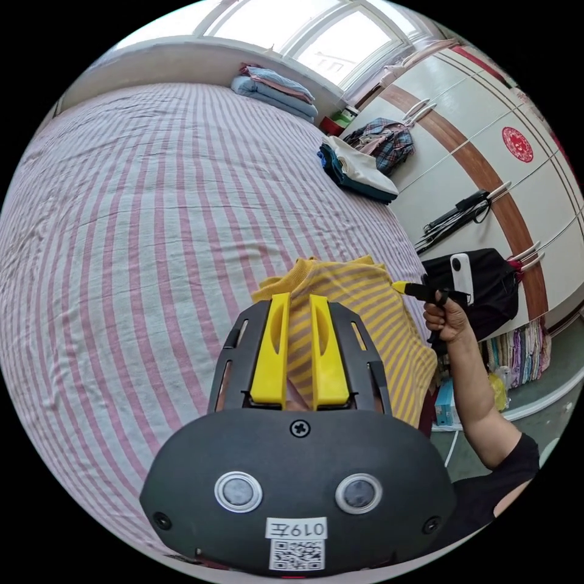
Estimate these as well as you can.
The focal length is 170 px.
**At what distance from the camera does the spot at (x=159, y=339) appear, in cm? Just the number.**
15.4

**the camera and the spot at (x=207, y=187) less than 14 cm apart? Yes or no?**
No

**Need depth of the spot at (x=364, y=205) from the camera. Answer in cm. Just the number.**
61.2

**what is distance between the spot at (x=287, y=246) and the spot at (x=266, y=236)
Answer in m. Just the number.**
0.043

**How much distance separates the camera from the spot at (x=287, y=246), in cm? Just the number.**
31.2

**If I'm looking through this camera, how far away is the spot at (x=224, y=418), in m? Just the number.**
0.047

